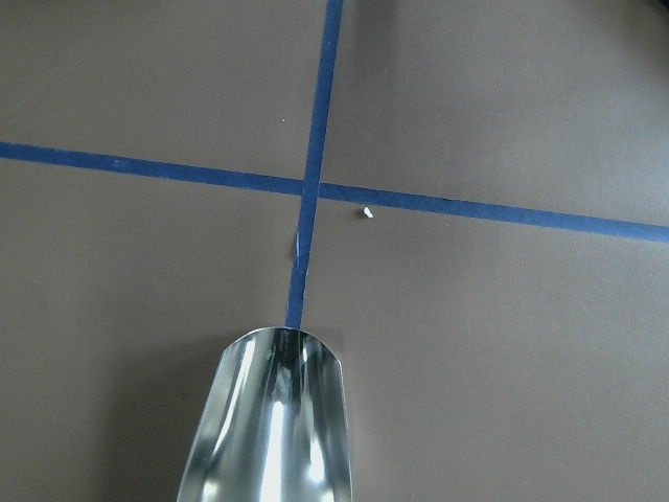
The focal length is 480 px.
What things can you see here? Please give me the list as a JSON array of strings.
["shiny metal scoop", "grey-brown surface", "crossing blue lines", "tiny pale scrap"]
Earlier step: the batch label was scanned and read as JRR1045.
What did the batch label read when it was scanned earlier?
It read JRR1045.
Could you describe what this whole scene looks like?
A shiny, curved metal scoop reaches in from the bottom of the view over a plain grey-brown surface. Blue lines cross on the surface and divide it into sections. A tiny pale scrap lies near where the lines meet, and the surface is otherwise mostly bare.
Between the metal scoop near 273,417 and the surface at 291,287, how far is it (millimeters)?
80 mm
How far from the camera would you say the surface at 291,287 is (millimeters)?
309 mm
Looking at this photo, what's the depth of the metal scoop near 273,417 (millimeters)?
289 mm
depth of the surface at 108,405
Answer in millimeters.
304 mm
